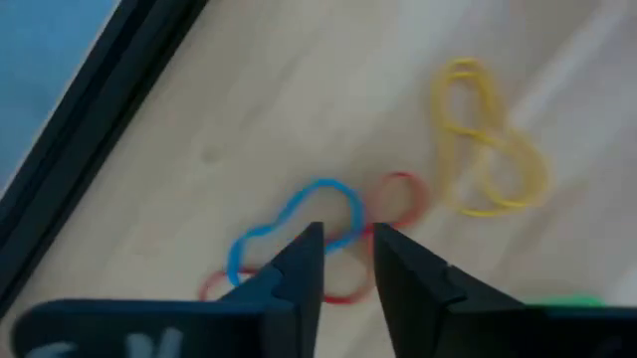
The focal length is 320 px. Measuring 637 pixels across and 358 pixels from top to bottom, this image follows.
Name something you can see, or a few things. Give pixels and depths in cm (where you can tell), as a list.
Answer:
- red band (400, 194)
- dark frame rail (90, 129): 15.7 cm
- yellow band (486, 139)
- blue band (296, 212)

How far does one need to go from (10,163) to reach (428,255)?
0.718 ft

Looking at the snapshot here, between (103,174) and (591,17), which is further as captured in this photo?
(103,174)

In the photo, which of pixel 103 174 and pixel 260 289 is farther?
pixel 103 174

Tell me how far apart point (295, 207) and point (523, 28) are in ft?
0.439

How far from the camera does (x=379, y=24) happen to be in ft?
0.491

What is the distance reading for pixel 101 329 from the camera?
0.119 feet

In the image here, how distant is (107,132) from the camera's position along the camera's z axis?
16.0cm

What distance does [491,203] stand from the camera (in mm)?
152

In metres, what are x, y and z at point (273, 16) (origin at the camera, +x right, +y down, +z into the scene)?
(-0.023, -0.080, 0.154)

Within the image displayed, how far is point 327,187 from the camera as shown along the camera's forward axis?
159mm

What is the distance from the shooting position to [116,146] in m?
0.166

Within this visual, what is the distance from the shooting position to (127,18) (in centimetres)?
14.7

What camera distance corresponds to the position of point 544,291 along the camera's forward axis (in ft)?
0.505

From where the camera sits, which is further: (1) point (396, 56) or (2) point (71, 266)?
(2) point (71, 266)

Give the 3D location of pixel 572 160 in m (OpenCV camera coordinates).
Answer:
(0.116, -0.010, 0.147)

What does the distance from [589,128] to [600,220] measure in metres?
0.043

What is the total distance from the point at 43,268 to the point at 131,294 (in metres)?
0.053
